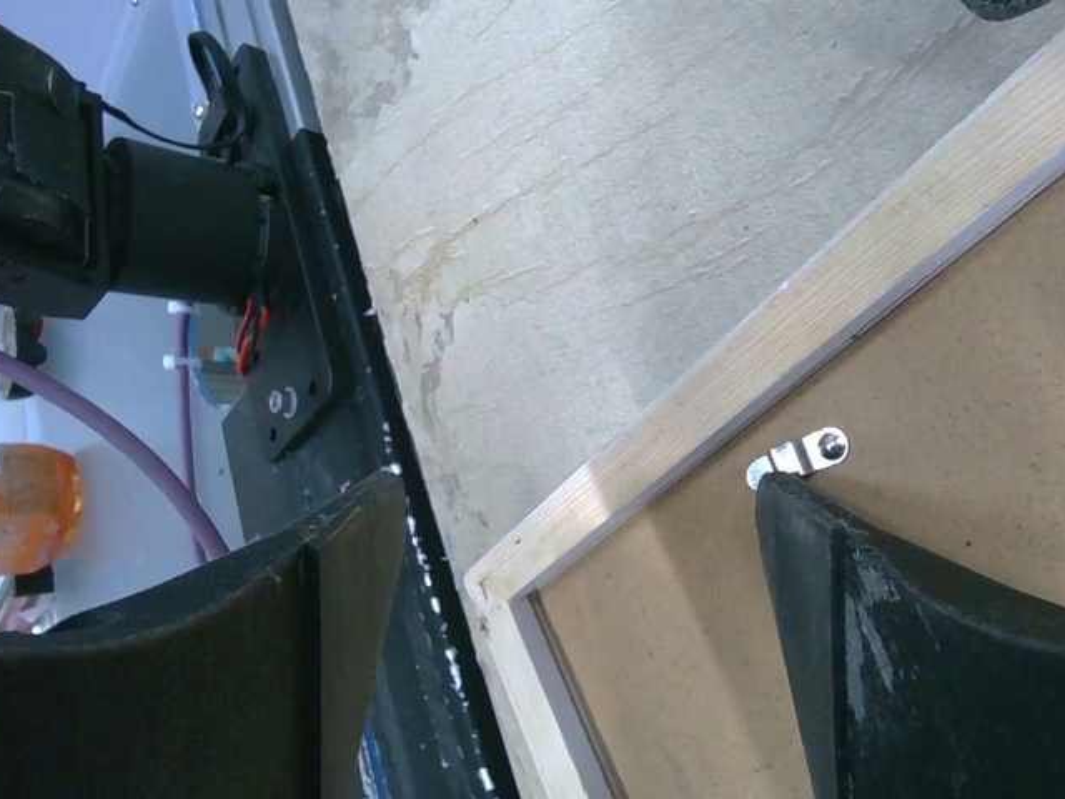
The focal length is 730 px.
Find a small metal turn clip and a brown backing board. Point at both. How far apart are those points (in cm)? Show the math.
Small metal turn clip: at (812, 453), depth ≈ 14.8 cm
Brown backing board: at (1054, 403), depth ≈ 11.9 cm
Offset in the image plane ≈ 3.3 cm
Depth offset = 14.8 − 11.9 = 2.9 cm
Total distance = √(offset in the image plane² + depth offset²) = √(3.3² + 2.9²) = 4.4 cm
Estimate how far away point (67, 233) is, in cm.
24.5
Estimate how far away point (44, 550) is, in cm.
54.2
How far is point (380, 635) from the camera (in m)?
0.132
